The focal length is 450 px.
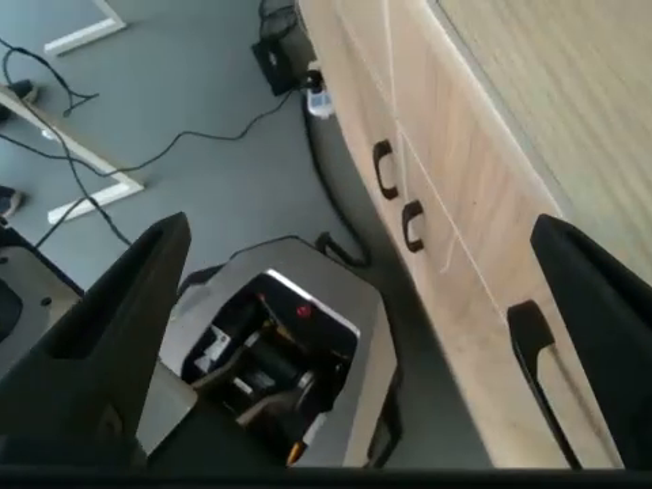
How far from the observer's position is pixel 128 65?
136.1cm

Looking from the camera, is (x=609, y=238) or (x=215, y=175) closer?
(x=609, y=238)

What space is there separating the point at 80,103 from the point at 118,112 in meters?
0.137

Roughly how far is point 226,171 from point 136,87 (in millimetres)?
417

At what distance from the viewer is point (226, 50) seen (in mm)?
1332

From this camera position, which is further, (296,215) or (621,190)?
(296,215)

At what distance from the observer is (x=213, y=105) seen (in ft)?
4.211

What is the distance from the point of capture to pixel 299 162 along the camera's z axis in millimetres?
1197

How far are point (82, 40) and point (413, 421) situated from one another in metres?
1.485

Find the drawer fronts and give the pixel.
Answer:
(470, 272)

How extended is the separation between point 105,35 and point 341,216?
0.991m

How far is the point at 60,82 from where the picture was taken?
4.536 ft

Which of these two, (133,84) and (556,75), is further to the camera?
(133,84)

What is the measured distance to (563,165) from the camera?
160 mm

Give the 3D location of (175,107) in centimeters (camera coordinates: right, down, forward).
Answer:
(-43.8, -40.0, 129.9)

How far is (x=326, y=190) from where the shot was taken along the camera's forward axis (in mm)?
1158

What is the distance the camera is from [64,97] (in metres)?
1.365

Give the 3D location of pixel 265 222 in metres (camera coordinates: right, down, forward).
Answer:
(-0.159, -0.059, 1.174)
